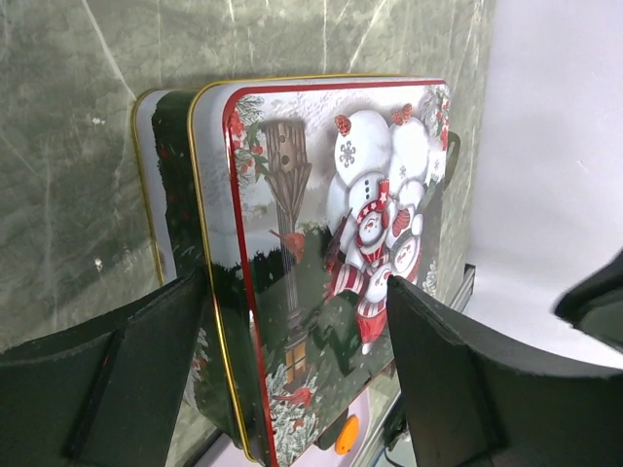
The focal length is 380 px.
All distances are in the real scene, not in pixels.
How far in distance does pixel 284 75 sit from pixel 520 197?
1.885ft

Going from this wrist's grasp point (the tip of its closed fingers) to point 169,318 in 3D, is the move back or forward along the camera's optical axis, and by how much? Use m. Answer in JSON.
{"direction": "back", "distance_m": 0.036}

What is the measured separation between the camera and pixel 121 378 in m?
0.085

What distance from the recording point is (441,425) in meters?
0.087

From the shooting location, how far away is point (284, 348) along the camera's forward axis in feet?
0.501

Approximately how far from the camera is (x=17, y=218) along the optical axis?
0.126 metres

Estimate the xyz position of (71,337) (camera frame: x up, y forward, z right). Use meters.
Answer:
(-0.022, 0.083, -0.052)

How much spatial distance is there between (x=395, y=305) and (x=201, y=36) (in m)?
0.139

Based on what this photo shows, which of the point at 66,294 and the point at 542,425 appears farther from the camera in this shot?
the point at 66,294

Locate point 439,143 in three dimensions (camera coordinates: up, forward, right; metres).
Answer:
(0.056, 0.230, 0.078)

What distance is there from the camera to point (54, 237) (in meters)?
0.137

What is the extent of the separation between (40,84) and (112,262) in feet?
0.227

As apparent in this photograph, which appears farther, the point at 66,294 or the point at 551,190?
the point at 551,190

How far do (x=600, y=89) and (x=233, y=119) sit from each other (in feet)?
1.973

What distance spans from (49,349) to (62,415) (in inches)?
0.56

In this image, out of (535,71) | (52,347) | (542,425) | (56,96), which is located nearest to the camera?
(542,425)

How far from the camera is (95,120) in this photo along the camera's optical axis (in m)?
0.138

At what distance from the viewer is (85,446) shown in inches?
2.87

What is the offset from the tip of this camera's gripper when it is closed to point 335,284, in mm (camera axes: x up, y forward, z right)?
(-4, 22, 17)

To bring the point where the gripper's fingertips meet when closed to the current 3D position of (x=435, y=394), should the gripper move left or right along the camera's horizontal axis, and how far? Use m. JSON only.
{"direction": "right", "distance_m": 0.036}

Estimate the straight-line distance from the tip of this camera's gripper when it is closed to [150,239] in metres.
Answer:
0.069

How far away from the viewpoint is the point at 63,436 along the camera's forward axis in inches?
2.63

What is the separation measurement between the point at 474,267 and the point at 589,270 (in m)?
0.192

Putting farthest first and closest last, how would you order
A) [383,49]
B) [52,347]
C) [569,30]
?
[569,30] > [383,49] > [52,347]

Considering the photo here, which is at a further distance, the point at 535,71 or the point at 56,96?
the point at 535,71

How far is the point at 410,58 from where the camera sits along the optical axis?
1.077 ft

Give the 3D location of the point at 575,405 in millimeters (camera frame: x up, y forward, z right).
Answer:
(-21, 48, 34)
